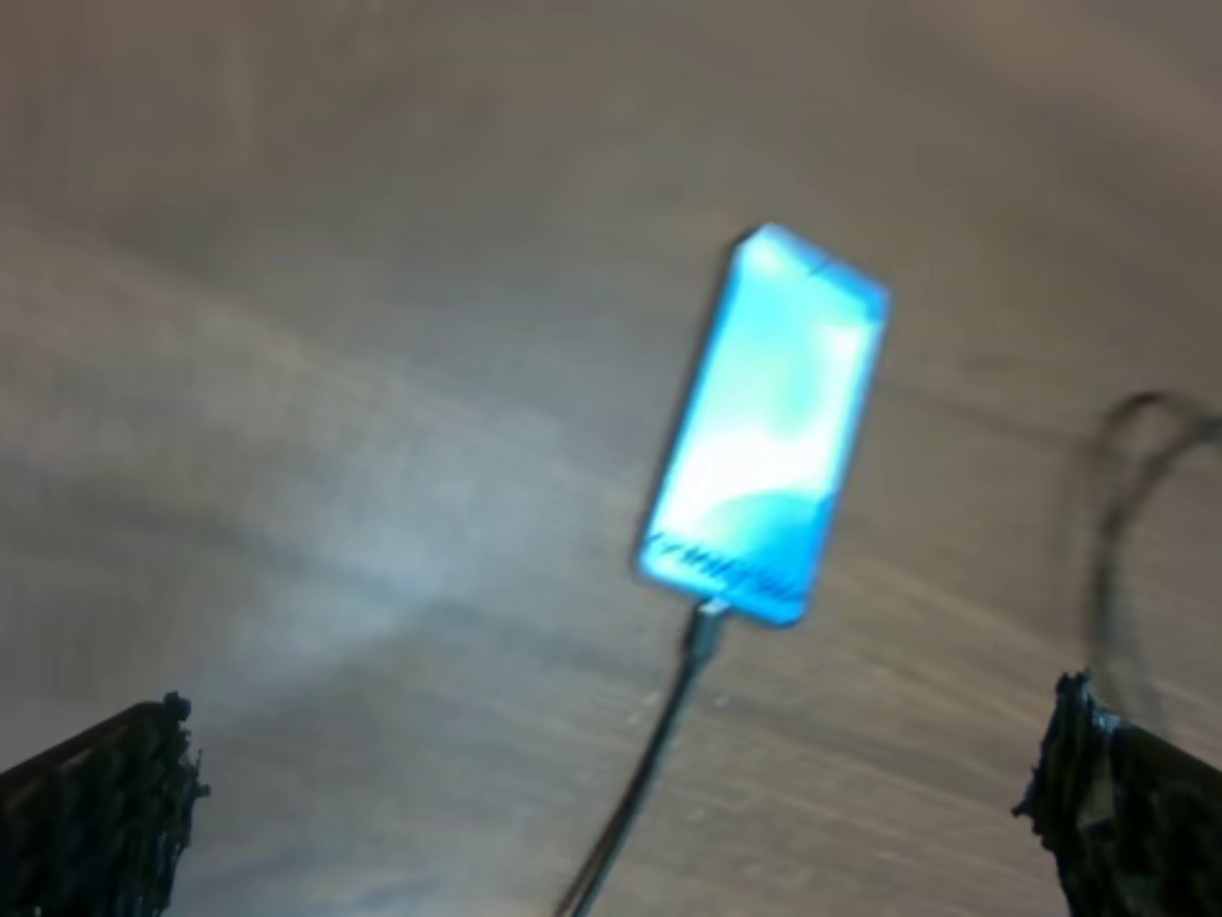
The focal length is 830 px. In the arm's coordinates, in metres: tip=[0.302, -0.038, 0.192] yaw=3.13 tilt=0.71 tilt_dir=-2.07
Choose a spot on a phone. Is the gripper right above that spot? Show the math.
Phone: at (729, 548)
Spot straight below the gripper: (366, 643)
Offset right in the picture ~ 0.139 m
Offset up in the picture ~ 0.036 m
Picture right, in the arm's axes = (cos(yaw), sin(yaw)) = (cos(3.13), sin(3.13)) = (-1.000, 0.012)
Picture up, in the arm's axes = (-sin(yaw), cos(yaw)) = (-0.012, -1.000)
Move = offset right * picture right + offset up * picture up = 0.139 * (-1.000, 0.012) + 0.036 * (-0.012, -1.000) = (-0.139, -0.034) m
Target = tip + move = (0.302, -0.038) + (-0.139, -0.034) = (0.163, -0.072) m
Distance to move = sqrt((-0.139)**2 + (-0.034)**2) = 0.143 m
Lined up (within 0.02 m)? 0.143 >= 0.02, so no
